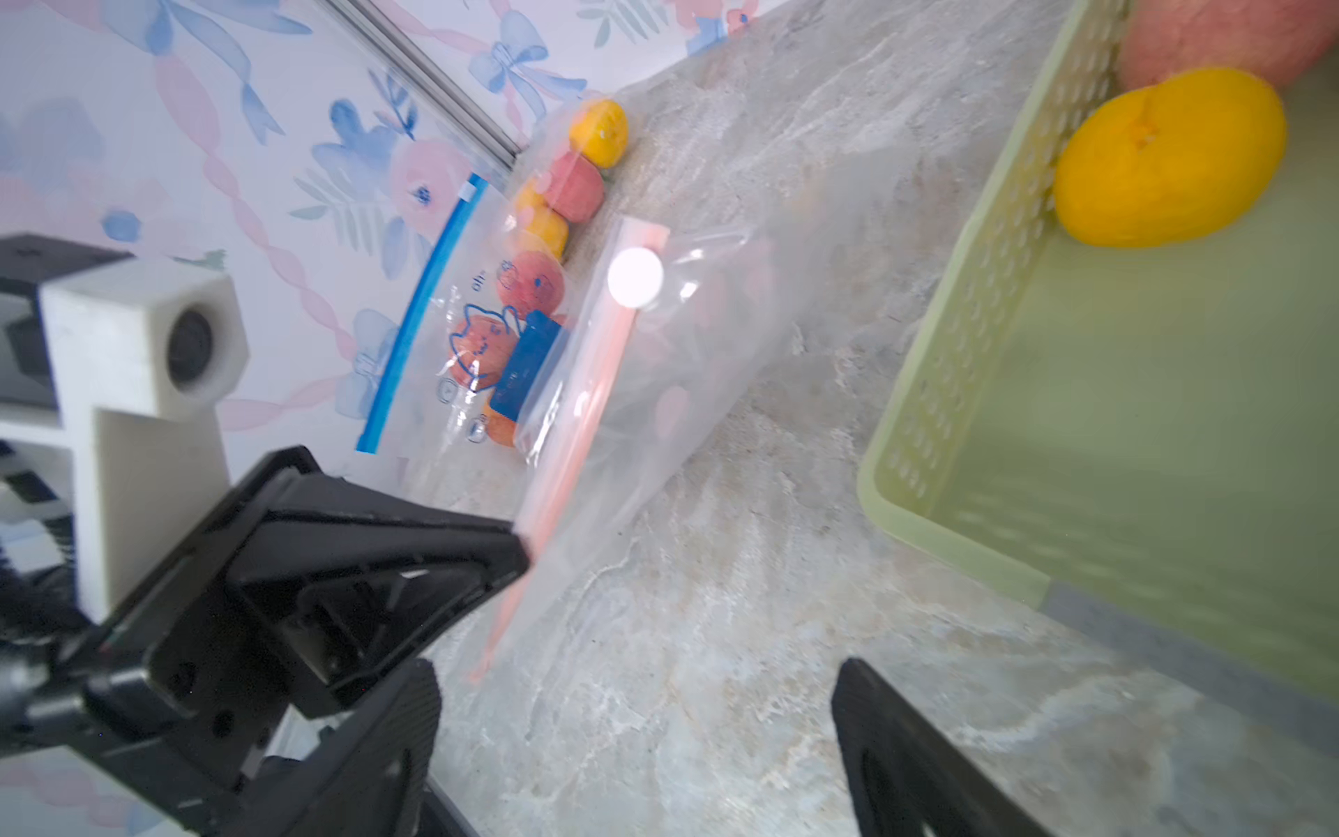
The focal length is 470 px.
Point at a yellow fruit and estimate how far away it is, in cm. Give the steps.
Location: (597, 134)
Edges: (585, 156), (620, 107)
Size in pixels = √((620 − 585)² + (156 − 107)²) = 60 px
True size ≈ 6.1 cm
Distance from the camera = focal length × true size / size in pixels = 470 × 6.1 / 60 = 47.8 cm
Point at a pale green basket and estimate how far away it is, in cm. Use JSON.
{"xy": [1104, 455], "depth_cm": 21.0}
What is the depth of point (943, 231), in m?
0.291
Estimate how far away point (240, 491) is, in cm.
16.1
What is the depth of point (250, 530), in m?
0.143
